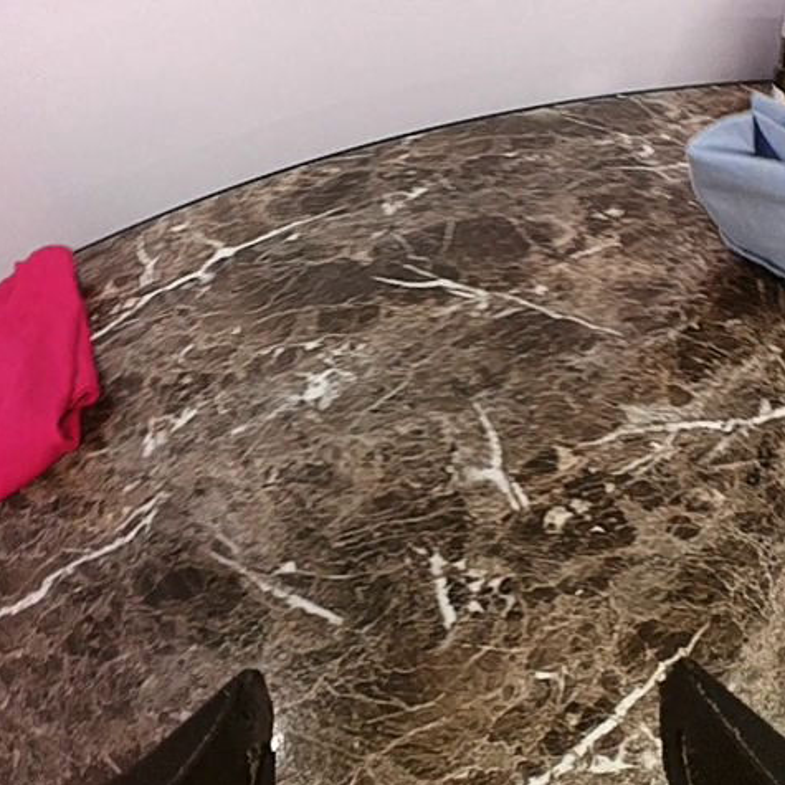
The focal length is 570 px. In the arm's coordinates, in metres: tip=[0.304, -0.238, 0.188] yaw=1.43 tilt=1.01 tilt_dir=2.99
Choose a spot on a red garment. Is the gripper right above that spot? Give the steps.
Red garment: at (19, 379)
Where the gripper would land: (463, 719)
Offset right in the picture ≈ -0.308 m
Offset up in the picture ≈ 0.183 m
Picture right, in the arm's axes = (cos(yaw), sin(yaw)) = (cos(1.43), sin(1.43)) = (0.140, 0.990)
Picture up, in the arm's axes = (-sin(yaw), cos(yaw)) = (-0.990, 0.140)
Move = offset right × picture right + offset up × picture up = -0.308 × (0.140, 0.990) + 0.183 × (-0.990, 0.140) = (-0.224, -0.279) m
Target = tip + move = (0.304, -0.238) + (-0.224, -0.279) = (0.080, -0.517) m
Distance to move = √((-0.224)² + (-0.279)²) = 0.358 m
Lined up (within 0.02 m)? 0.358 ≥ 0.02, so no
